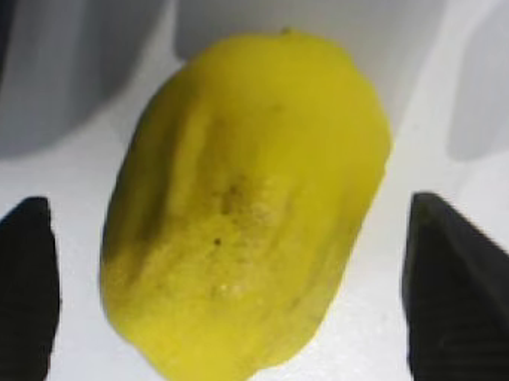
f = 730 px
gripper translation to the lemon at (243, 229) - 3 millimeters to the right, 6 millimeters up and 4 millimeters back
